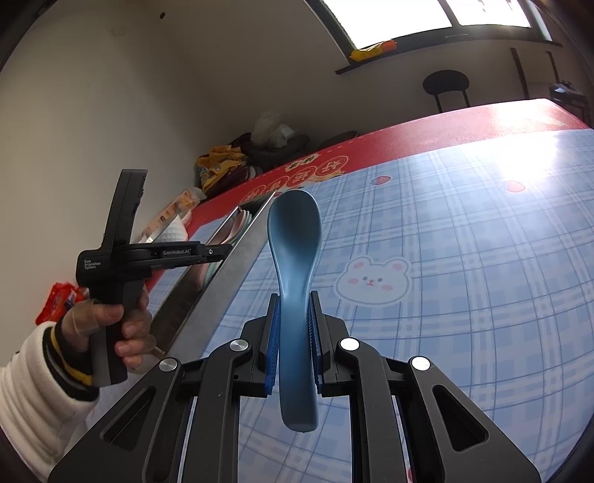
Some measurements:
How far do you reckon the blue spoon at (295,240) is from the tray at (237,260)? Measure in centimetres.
15.0 cm
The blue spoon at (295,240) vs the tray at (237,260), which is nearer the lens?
the blue spoon
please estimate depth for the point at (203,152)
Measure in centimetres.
113.5 cm
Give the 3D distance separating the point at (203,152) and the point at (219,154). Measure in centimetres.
17.0 cm
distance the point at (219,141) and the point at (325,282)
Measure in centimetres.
131.3 cm
